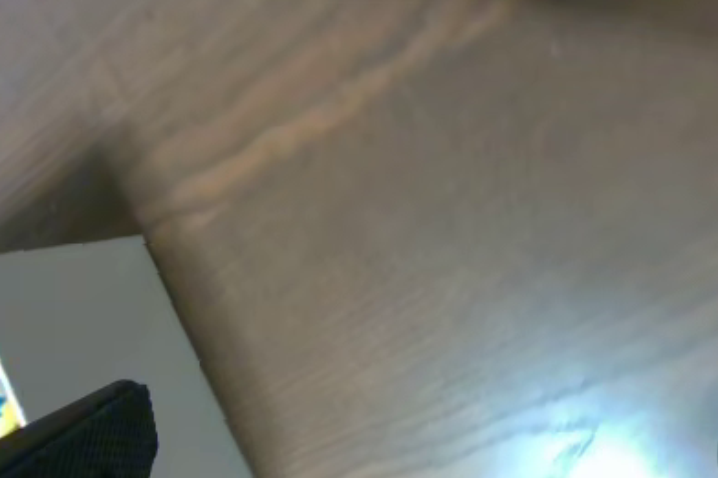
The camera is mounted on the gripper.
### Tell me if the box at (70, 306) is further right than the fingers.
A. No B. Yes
A.

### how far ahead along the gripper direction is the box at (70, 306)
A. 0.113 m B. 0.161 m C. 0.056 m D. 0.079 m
B.

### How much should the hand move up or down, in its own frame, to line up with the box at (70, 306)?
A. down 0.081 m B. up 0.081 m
A.

